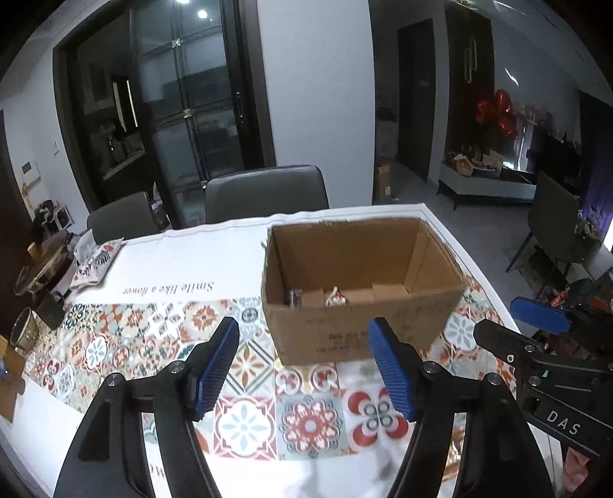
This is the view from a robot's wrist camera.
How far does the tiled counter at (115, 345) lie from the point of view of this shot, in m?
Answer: 0.348
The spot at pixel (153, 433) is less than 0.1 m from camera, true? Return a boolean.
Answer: false
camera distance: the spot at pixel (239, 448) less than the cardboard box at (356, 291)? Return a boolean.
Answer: true
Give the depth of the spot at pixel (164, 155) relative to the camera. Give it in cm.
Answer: 123.9
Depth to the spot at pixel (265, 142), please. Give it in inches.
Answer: 46.7
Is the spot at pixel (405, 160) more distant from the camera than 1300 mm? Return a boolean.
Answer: true
